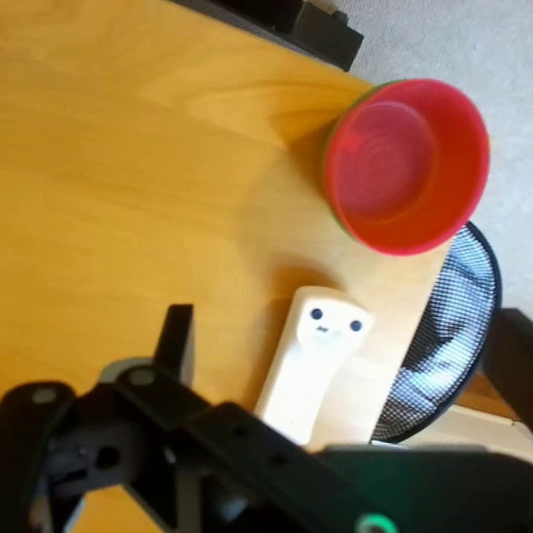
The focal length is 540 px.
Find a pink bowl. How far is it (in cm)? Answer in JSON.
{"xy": [406, 167], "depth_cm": 41.3}
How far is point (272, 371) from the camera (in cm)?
43.9
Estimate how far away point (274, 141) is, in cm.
40.3
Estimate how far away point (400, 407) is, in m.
0.904
